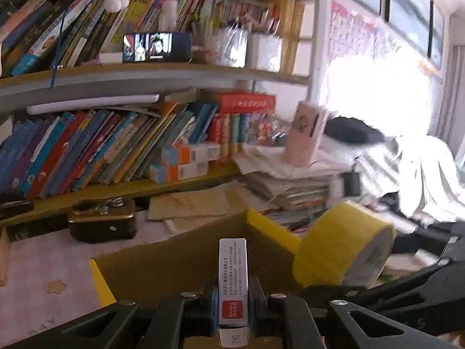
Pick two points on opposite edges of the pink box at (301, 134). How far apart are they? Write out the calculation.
Real span ≈ 8.6 cm
Opposite edges: (288, 130), (320, 140)
Span in the image = sqrt((320 - 288)^2 + (140 - 130)^2) = 34 px
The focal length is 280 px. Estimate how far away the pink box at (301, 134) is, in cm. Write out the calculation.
Distance from the camera = focal length * real span / span in the image = 280 * 8.6 / 34 = 70.8 cm
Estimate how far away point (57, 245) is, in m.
0.473
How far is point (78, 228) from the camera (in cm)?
47.2
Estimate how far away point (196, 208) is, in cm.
63.6
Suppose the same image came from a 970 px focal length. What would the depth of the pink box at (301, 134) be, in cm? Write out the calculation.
Distance from the camera = focal length * real span / span in the image = 970 * 8.6 / 34 = 245.4 cm
